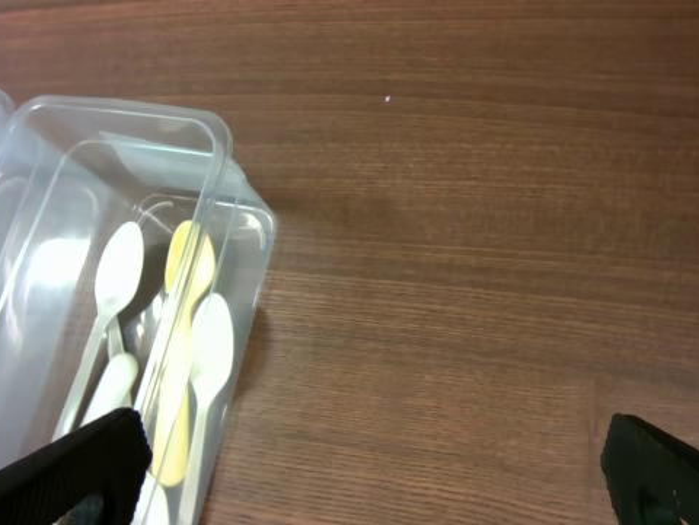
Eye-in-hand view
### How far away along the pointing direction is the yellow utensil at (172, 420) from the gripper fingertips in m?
0.139 metres

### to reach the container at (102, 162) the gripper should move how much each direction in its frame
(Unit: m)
left: 0.173 metres; up: 0.004 metres; forward: 0.222 metres

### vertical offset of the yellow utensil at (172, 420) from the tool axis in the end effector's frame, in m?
down: 0.128 metres

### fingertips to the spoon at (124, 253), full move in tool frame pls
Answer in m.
left: 0.163 metres; down: 0.051 metres; forward: 0.206 metres

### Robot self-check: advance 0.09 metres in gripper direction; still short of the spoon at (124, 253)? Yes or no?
yes

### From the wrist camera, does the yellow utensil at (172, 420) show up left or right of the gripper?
left

